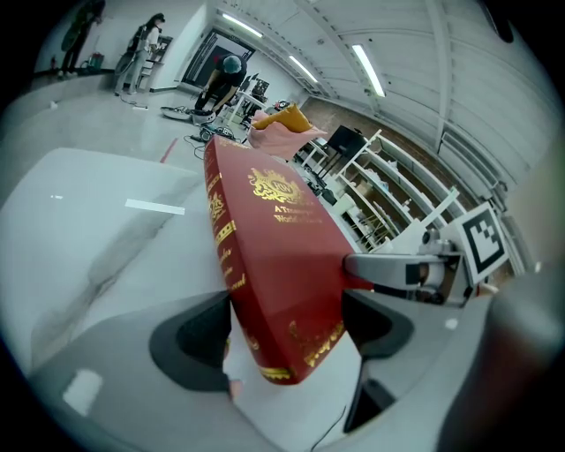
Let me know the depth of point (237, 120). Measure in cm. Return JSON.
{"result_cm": 291.7}
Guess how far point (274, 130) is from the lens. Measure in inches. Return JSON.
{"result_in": 44.0}
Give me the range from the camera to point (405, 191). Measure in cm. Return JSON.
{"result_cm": 230.5}
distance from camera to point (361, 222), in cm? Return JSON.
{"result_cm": 259.8}
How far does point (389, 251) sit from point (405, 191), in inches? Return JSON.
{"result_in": 106.4}
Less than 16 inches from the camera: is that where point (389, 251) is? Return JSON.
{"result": false}
